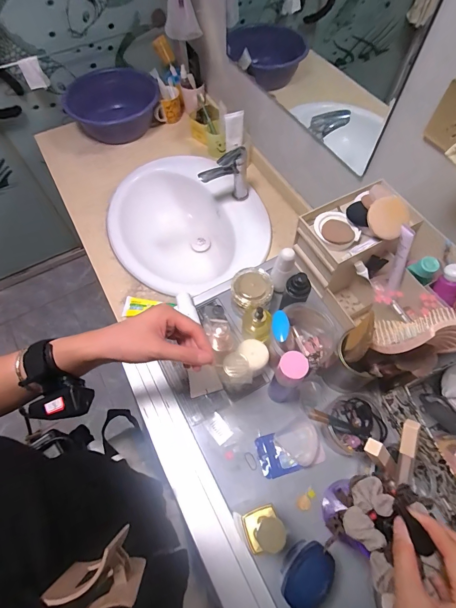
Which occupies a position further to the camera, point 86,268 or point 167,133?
point 86,268

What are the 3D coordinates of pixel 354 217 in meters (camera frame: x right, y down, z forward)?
(0.210, -0.144, 0.545)

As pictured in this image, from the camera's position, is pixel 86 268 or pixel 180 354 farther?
pixel 86 268

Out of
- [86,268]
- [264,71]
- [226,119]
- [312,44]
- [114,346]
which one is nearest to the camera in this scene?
[114,346]

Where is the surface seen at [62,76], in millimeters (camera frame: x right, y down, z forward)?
(-581, -801, 1154)

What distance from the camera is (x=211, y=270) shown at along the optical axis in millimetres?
1142

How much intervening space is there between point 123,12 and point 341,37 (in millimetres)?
1085

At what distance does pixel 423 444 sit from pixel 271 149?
2.978ft

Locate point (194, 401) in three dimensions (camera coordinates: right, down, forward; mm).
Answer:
(-55, 161, 538)

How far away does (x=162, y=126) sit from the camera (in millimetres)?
1206

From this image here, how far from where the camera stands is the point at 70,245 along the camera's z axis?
174.5 centimetres

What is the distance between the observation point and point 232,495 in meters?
0.477

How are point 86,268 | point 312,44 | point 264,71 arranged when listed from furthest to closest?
1. point 86,268
2. point 312,44
3. point 264,71

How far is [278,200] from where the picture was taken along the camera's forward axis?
3.342ft

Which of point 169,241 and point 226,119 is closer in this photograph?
point 226,119

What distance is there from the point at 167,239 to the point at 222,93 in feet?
1.703

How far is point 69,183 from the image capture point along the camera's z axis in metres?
1.147

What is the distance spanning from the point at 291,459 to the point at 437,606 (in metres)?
0.263

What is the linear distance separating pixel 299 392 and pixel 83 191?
1026 millimetres

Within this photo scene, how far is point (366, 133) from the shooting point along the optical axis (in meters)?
1.105

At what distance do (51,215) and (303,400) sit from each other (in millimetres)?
1518

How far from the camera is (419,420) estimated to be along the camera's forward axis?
42.8 centimetres

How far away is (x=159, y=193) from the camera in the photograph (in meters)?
1.063
